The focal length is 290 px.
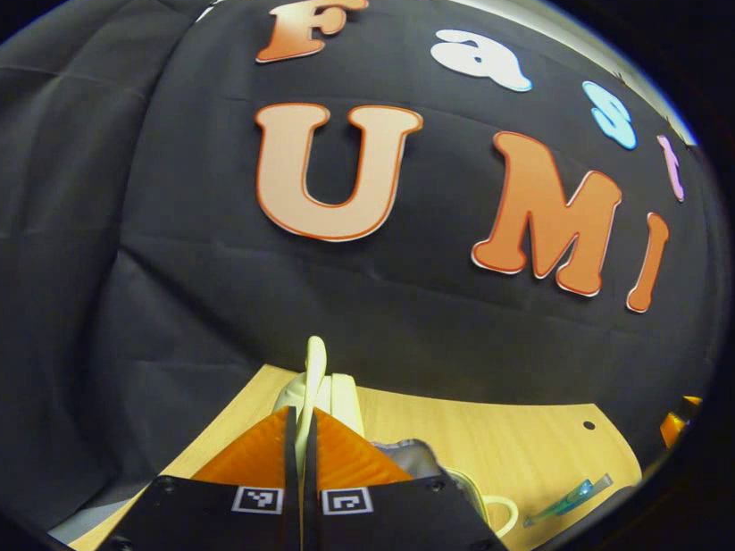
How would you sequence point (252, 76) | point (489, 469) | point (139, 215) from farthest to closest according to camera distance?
point (139, 215)
point (252, 76)
point (489, 469)

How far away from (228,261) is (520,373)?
0.821m

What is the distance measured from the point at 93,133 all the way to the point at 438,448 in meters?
1.101

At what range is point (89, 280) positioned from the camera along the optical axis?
0.481m

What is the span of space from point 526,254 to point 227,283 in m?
0.698

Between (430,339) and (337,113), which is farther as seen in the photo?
(430,339)

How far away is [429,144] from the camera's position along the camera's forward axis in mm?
516

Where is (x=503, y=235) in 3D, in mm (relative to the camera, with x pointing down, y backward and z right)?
(-95, -553, 291)

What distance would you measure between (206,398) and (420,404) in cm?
58.2

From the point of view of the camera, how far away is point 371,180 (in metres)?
0.543

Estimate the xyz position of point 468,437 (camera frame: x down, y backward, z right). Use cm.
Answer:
(38.1, -50.0, 24.1)

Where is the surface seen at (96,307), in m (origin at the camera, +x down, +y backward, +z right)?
(0.097, -0.513, -0.724)

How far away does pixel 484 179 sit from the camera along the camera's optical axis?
528 mm

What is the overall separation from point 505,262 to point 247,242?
0.572m

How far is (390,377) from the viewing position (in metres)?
0.674

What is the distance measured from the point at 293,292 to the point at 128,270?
483 mm

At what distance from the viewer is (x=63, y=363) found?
0.387m

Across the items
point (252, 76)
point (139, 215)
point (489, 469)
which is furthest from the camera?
point (139, 215)

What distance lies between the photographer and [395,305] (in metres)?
0.620

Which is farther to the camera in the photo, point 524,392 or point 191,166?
point 524,392

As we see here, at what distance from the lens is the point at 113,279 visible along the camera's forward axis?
0.554 m

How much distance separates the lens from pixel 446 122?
1.637 ft
